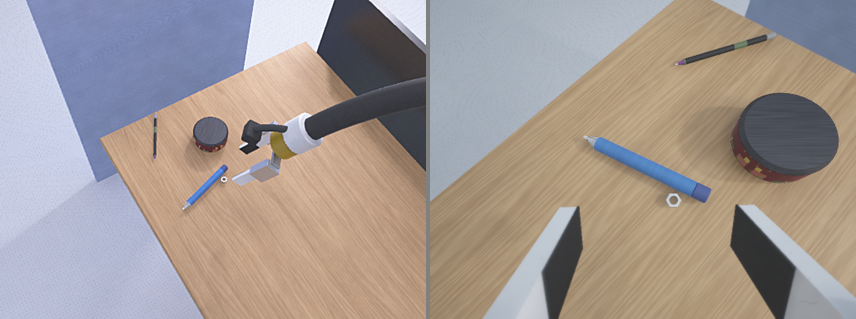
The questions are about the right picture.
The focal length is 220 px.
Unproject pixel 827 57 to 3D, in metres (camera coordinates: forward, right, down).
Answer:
(0.495, 0.420, -0.231)

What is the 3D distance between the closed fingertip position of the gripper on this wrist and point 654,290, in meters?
0.12

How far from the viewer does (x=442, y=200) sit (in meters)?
0.25

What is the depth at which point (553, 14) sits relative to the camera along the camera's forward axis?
137.7cm

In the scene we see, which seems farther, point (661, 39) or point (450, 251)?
point (661, 39)

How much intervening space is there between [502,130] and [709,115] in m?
1.17

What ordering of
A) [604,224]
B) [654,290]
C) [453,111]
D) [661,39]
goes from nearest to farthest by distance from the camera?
1. [654,290]
2. [604,224]
3. [661,39]
4. [453,111]

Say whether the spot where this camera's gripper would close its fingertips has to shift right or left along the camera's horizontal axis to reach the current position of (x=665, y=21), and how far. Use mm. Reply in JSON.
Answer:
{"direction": "right", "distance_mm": 24}

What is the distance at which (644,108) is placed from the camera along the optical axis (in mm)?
262

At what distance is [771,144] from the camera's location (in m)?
0.19

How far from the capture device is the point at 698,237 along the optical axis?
206 mm

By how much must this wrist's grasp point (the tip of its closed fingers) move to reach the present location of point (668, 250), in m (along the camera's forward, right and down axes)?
(0.097, 0.017, 0.052)

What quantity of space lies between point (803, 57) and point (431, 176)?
1.48 m

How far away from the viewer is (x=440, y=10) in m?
1.51

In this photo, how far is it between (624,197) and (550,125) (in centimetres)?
13.0

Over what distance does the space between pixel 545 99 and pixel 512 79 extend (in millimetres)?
262

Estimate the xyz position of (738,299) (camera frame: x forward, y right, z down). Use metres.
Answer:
(0.186, 0.082, 0.120)

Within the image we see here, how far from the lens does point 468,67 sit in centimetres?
129.5

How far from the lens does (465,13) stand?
1473mm

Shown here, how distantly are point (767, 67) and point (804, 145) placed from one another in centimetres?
12.4

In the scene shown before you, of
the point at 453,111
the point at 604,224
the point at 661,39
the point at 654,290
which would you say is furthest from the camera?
the point at 453,111

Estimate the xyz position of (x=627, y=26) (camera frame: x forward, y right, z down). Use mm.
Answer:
(1274, -90, -779)

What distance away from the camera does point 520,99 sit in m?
1.17

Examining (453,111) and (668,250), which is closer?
(668,250)

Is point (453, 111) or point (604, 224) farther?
point (453, 111)

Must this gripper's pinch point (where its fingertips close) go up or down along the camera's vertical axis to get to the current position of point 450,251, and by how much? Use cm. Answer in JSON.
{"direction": "down", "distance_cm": 6.3}

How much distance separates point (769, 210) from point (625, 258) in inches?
5.67
